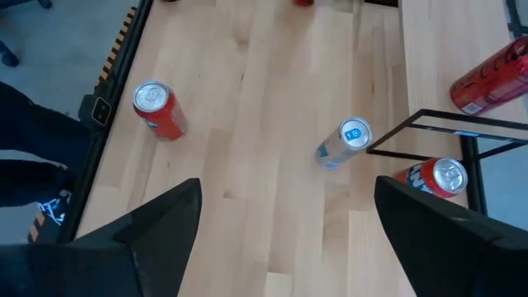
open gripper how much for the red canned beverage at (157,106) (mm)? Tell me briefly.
About 59 millimetres.
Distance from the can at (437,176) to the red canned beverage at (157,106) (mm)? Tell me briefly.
Around 439 millimetres.
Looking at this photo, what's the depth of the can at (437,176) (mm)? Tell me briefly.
Depth: 407 millimetres.
